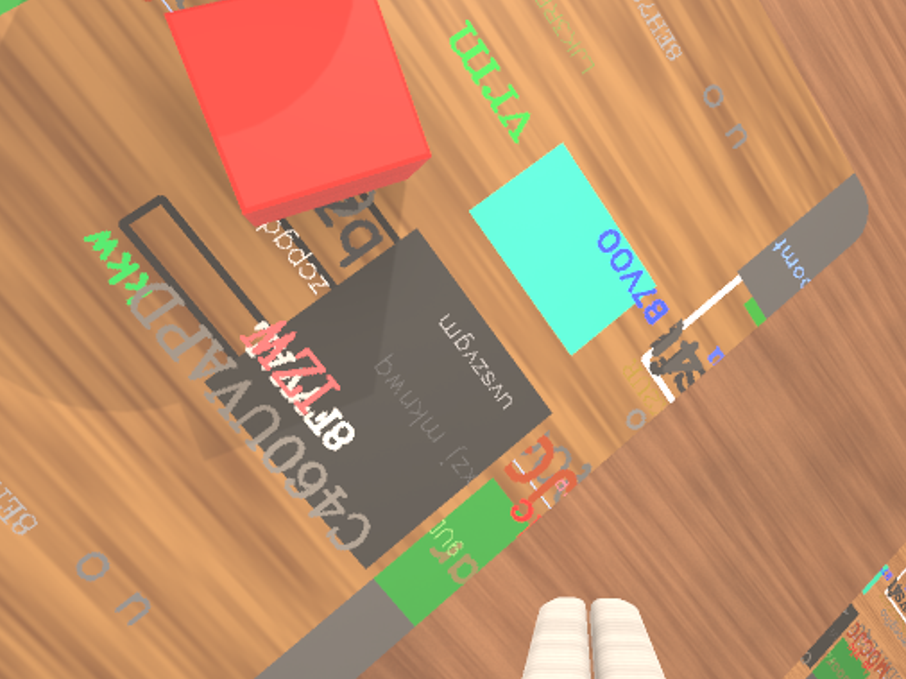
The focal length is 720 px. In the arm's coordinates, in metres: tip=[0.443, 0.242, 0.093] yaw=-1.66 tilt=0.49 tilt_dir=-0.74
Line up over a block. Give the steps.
Block: pixel (301, 94)
Spot straight below the gripper: (447, 446)
Gap right in the image ≈ -0.040 m
Gap up in the image ≈ 0.087 m
Image right, in the arm's axes = (cos(yaw), sin(yaw)) = (cos(-1.66), sin(-1.66)) = (-0.089, -0.996)
Image up, in the arm's axes = (-sin(yaw), cos(yaw)) = (0.996, -0.089)
Move = gap right × image right + gap up × image up = -0.040 × (-0.089, -0.996) + 0.087 × (0.996, -0.089) = (0.090, 0.032) m
Target = tip + move = (0.443, 0.242) + (0.090, 0.032) = (0.533, 0.274) m
Length of the move = √(0.090² + 0.032²) = 0.096 m
Lined up already (within 0.02 m)? 0.096 ≥ 0.02, so no
